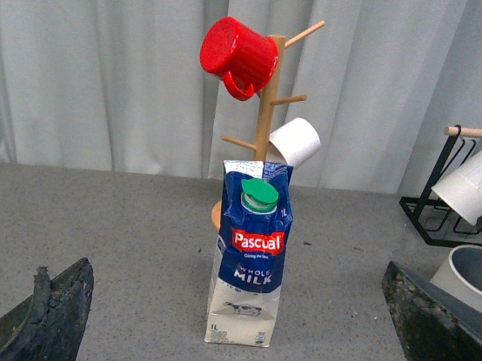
Prompt: How distant is the wooden mug tree from the gripper fingertips?
(A) 0.204 m
(B) 0.410 m
Response: (B)

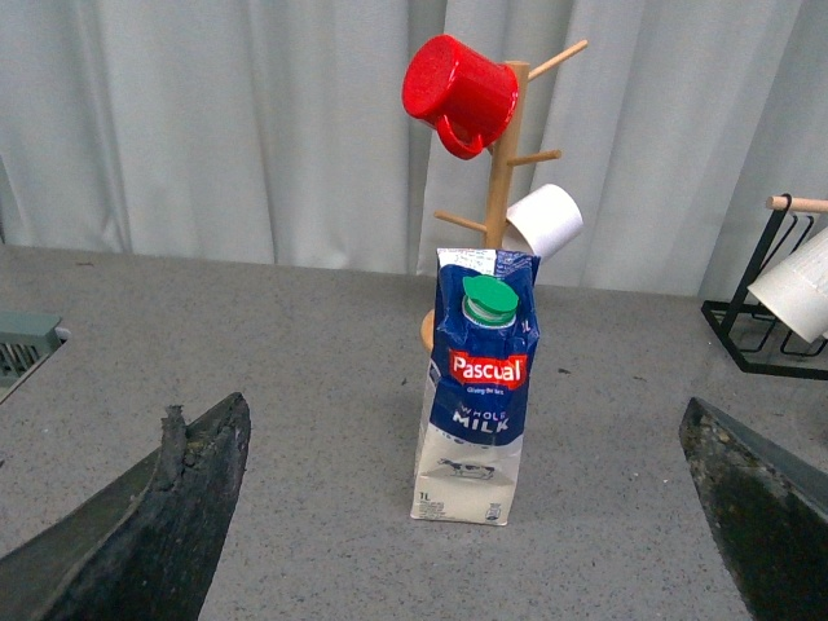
Prompt: How distant is the wooden mug tree from the gripper fingertips?
(A) 0.699 m
(B) 0.411 m
(C) 0.242 m
Response: (B)

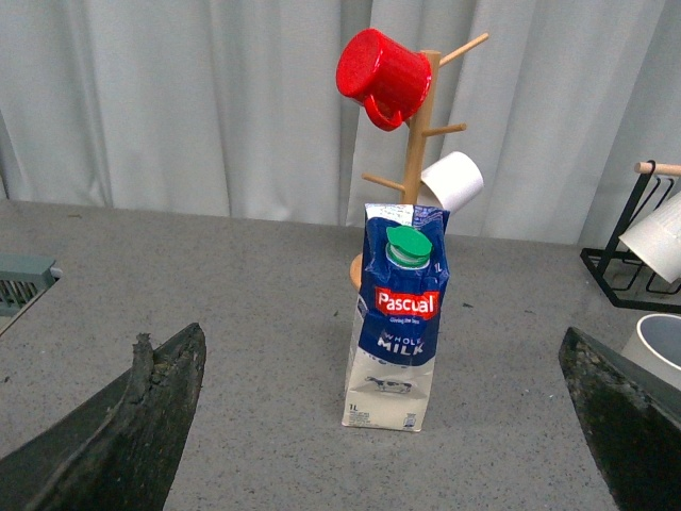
Prompt: How distant is the cup @ (452, 180) from the gripper fingertips?
(A) 2.005 m
(B) 0.941 m
(C) 0.442 m
Response: (C)

